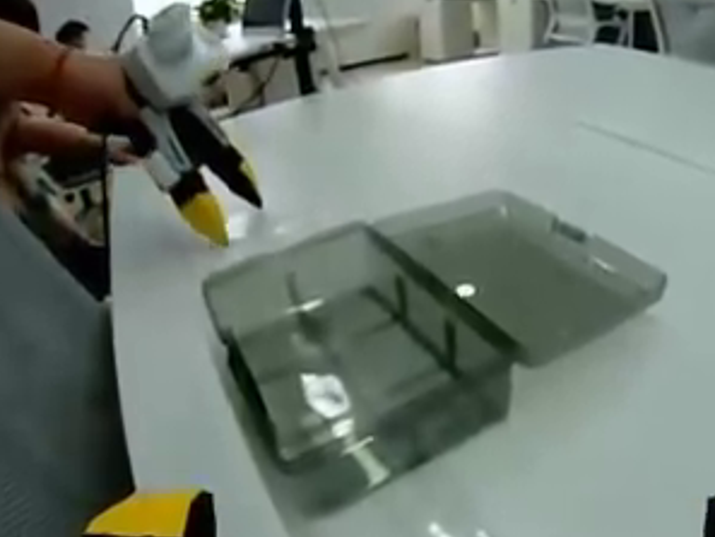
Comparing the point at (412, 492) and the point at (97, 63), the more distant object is the point at (97, 63).
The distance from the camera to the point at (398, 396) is 10.3 in.
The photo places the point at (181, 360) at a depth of 12.7 in.
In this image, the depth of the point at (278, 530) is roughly 8.1 in.
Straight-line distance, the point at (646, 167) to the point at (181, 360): 18.3 in.
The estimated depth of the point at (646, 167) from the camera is 18.0 in.
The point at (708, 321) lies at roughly 10.1 in from the camera.
